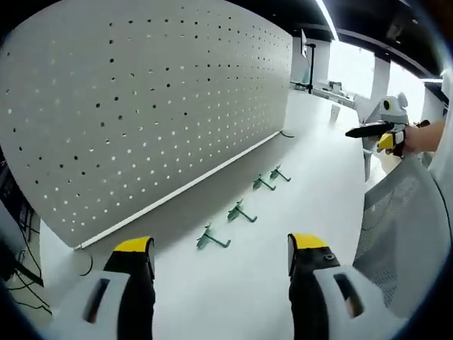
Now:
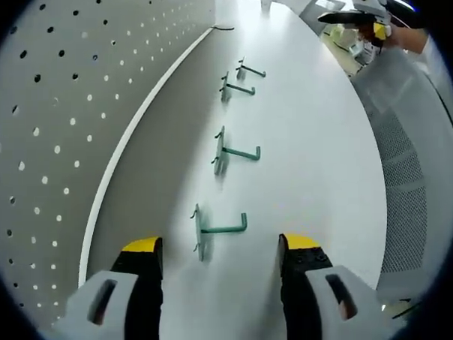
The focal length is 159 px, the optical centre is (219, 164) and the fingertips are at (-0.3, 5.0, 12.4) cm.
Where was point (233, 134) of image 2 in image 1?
[247, 206]
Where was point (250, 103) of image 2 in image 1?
[268, 194]
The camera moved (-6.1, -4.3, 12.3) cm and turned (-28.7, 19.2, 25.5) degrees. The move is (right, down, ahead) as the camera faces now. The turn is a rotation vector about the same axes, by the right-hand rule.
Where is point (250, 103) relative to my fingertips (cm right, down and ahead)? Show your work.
In image 1: (268, 194)
Lens distortion: small
With the camera's turn undone = (268, 194) rotated by (28.7, -19.2, -25.5) degrees = (205, 102)
Shift in x = 205 − 250 = -45 px
Pixels from centre = 205 − 219 = -14 px
Depth = (focal length × move right − pixels from centre × move ahead) ÷ shift = (159 × (-6.1) − (-14) × 12.3) ÷ (-45) = (-969.9 − (-172.2)) ÷ (-45) = -797.7 ÷ (-45) = 17.7 cm
Right of the camera ≈ 3.7 cm
Down from the camera ≈ -7.2 cm
Offset = (right, down, depth) − fingertips = (3.7, -7.2, 17.7) − (-0.3, 5.0, 12.4) = (4.0, -12.2, 5.3) cm
Would closing now pinch that exact spot? no
